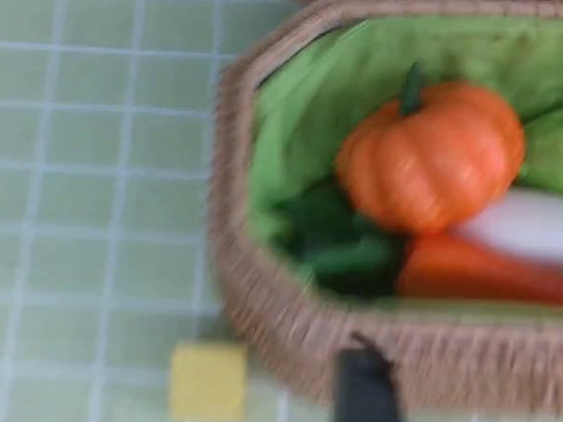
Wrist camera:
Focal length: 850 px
* **3D distance between the carrot seen at x=496, y=275 and the basket seen at x=468, y=365:** 5.9 cm
* **3D distance between point x=515, y=312 and point x=231, y=398:** 14.1 cm
* **3D distance between point x=261, y=342 and point x=539, y=50:** 17.6 cm
* **3D distance between point x=359, y=30 and point x=337, y=297:** 11.9 cm
